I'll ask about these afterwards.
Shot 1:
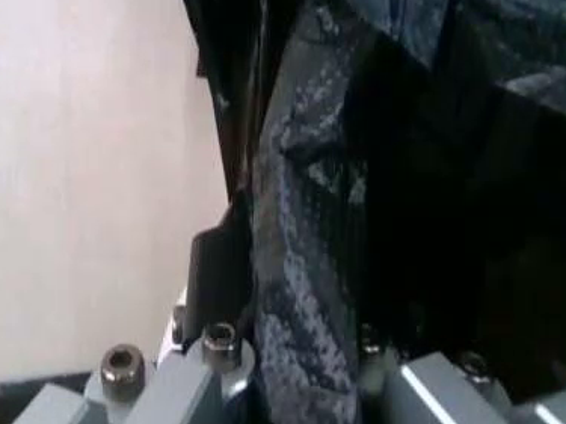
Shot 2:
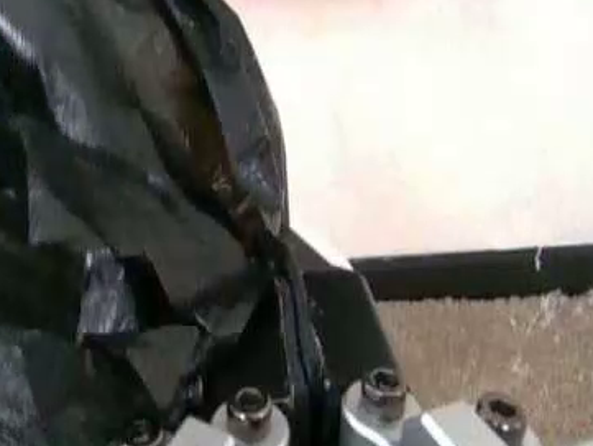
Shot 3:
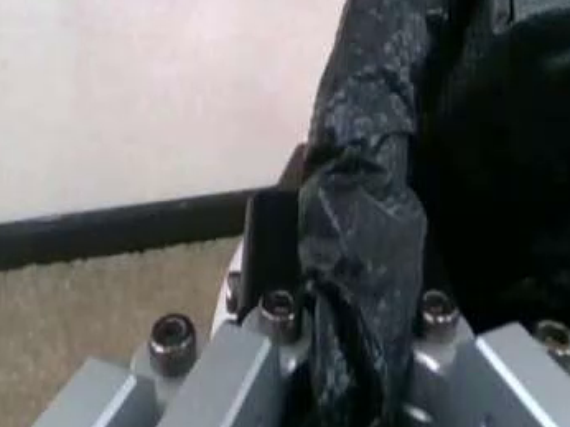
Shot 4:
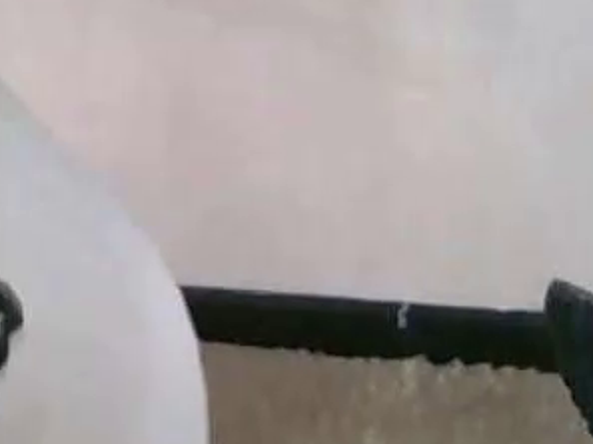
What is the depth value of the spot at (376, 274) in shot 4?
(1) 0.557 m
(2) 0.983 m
(1) 0.557 m
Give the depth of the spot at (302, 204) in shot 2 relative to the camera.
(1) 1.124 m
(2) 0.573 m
(2) 0.573 m
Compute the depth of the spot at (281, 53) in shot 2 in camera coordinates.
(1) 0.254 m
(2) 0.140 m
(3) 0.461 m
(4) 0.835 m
(3) 0.461 m
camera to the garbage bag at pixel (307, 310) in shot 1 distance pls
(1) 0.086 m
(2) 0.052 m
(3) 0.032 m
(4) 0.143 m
(1) 0.086 m
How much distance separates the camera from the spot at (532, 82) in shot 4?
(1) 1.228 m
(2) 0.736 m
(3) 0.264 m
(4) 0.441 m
(4) 0.441 m
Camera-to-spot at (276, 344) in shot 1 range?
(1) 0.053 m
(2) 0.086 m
(2) 0.086 m
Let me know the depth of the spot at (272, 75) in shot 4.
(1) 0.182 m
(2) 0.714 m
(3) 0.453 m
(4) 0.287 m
(3) 0.453 m
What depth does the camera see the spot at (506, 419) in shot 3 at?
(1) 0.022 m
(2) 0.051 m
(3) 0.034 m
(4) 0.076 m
(4) 0.076 m
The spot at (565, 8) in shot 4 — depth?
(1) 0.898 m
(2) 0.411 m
(2) 0.411 m
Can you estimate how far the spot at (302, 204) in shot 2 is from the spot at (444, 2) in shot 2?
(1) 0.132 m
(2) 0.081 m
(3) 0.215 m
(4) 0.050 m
(3) 0.215 m
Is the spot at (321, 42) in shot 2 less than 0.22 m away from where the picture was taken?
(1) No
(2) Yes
(1) No
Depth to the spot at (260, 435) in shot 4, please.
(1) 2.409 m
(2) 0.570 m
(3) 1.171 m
(2) 0.570 m
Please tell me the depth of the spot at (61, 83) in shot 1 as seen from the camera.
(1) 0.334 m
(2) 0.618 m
(1) 0.334 m
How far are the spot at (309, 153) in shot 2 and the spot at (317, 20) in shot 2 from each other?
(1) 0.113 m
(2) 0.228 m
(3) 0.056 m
(1) 0.113 m
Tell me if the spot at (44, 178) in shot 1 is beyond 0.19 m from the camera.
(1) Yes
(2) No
(1) Yes
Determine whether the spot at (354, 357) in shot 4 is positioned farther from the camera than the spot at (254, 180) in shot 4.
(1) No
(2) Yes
(2) Yes
